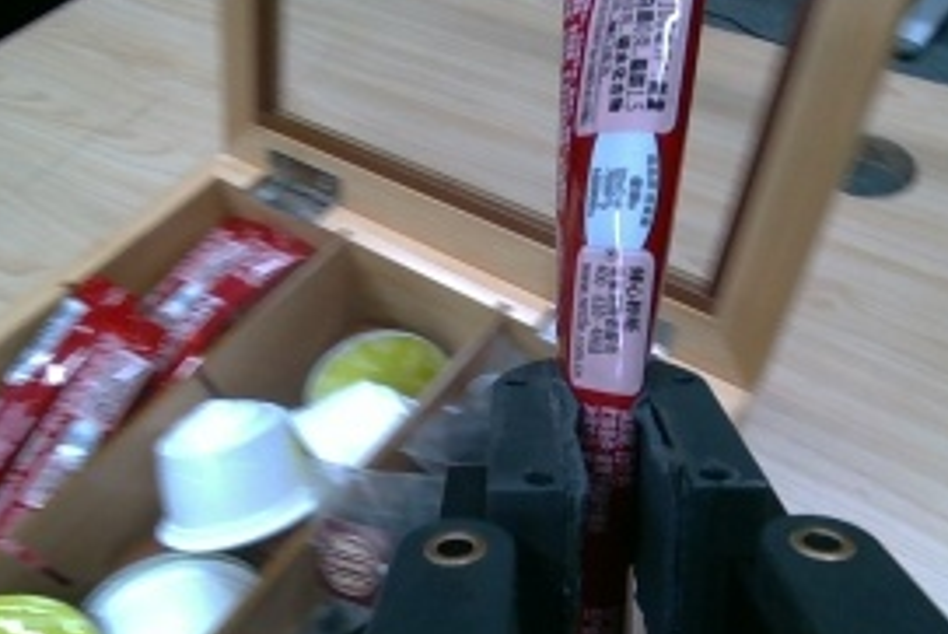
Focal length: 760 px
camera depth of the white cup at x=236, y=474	21.7 cm
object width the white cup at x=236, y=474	4.3 cm
